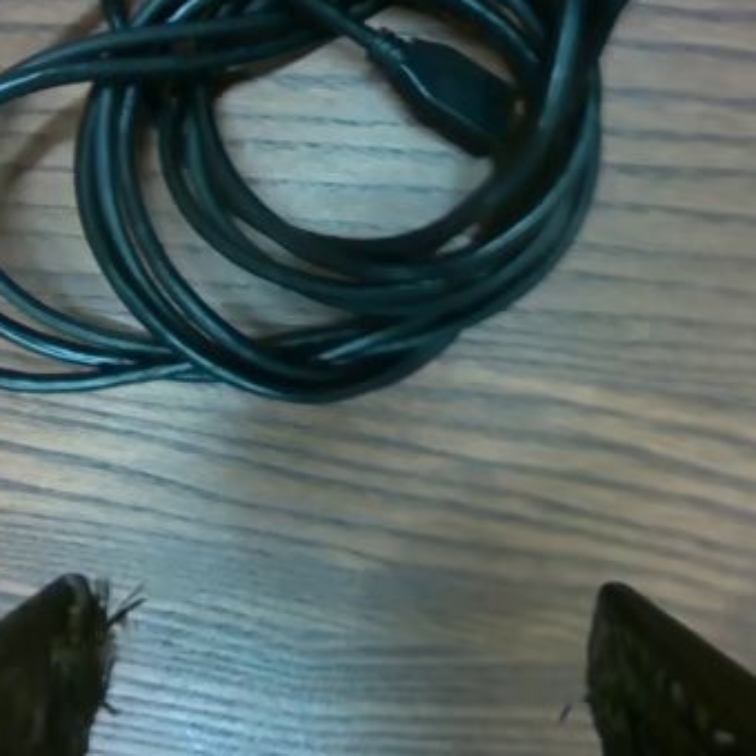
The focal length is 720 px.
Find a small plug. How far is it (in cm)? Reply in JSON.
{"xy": [461, 98], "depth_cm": 16.8}
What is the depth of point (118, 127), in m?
0.158
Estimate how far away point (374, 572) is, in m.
0.185
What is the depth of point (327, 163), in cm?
17.7
